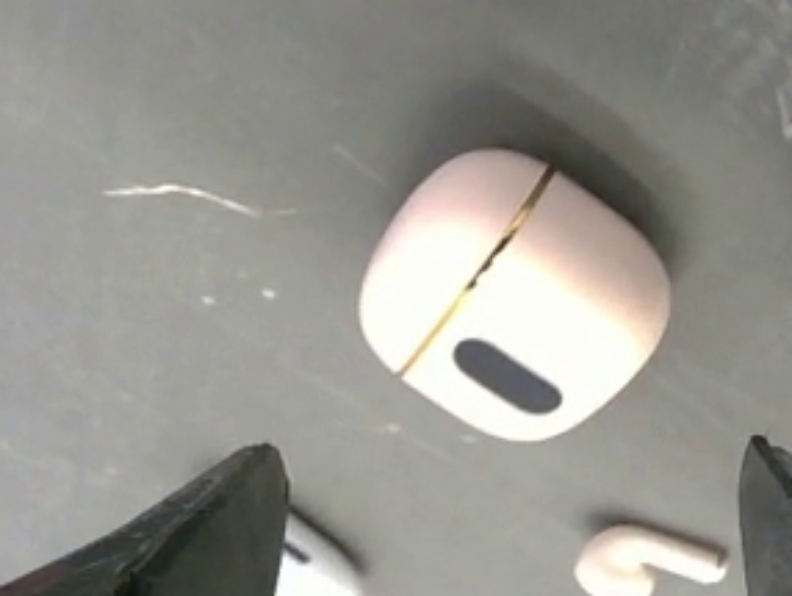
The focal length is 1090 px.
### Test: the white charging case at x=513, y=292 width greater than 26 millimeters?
Yes.

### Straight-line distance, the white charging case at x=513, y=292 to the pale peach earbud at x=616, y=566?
Close to 0.093 meters.

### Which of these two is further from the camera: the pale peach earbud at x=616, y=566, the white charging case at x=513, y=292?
I think the pale peach earbud.

